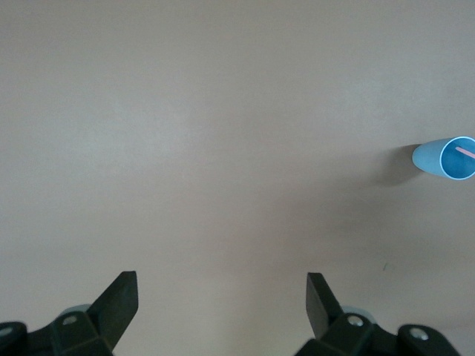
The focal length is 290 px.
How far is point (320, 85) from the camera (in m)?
0.593
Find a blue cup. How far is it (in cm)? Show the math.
Position in the image: (448, 157)
Opposite edges: (443, 139), (443, 176)
Size in the image = 176 − 139 = 37 px
True size ≈ 7.2 cm
Distance from the camera = focal length × true size / size in the image = 290 × 7.2 / 37 = 56.4 cm
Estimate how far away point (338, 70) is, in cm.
59.1
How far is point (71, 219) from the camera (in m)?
0.618
